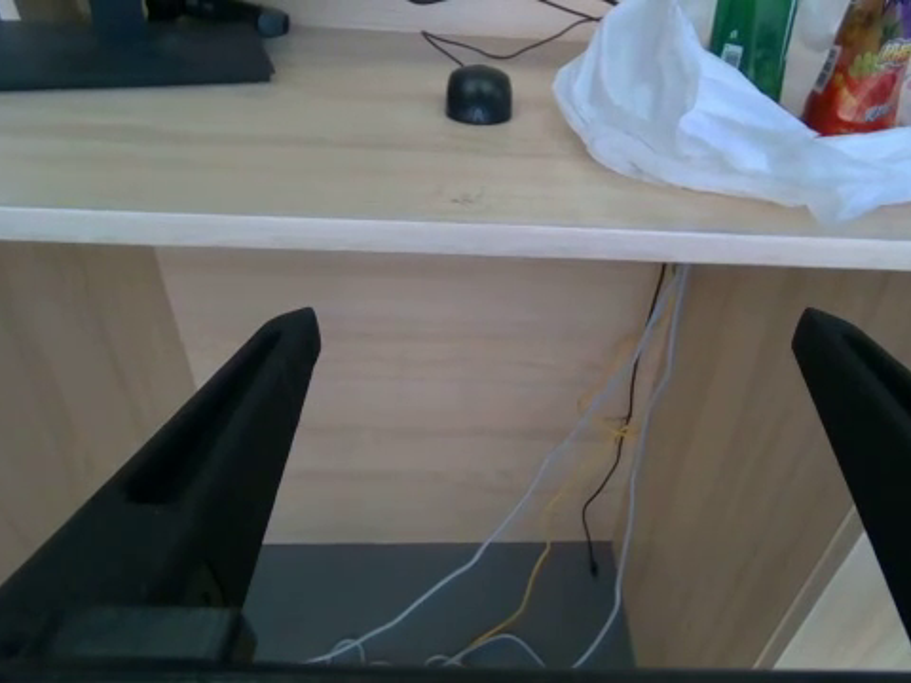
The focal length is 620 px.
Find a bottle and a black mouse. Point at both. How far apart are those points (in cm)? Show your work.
Bottle: at (737, 35), depth ~ 44.1 cm
Black mouse: at (481, 84), depth ~ 45.9 cm
Gap across the image ~ 18.9 cm
Depth gap = 45.9 - 44.1 = 1.8 cm
Straight-line distance = sqrt(gap across the image**2 + depth gap**2) = sqrt(18.9**2 + 1.8**2) = 19.0 cm
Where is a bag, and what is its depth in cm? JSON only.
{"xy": [636, 114], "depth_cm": 37.2}
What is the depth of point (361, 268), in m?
0.868
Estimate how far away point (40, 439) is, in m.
0.657
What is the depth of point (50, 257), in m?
0.635
